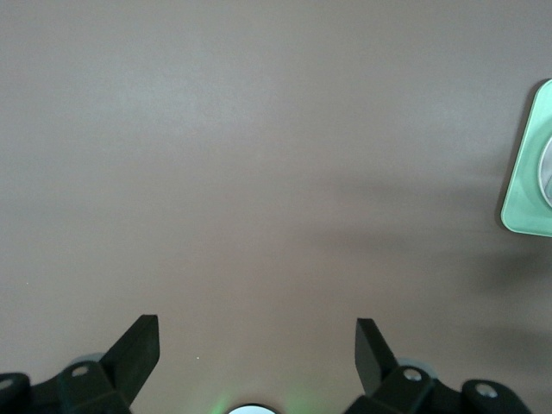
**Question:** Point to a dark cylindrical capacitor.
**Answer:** Not in the image.

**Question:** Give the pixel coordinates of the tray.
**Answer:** (528, 185)

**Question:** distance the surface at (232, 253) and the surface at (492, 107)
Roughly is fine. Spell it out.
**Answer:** Fifty-two centimetres.

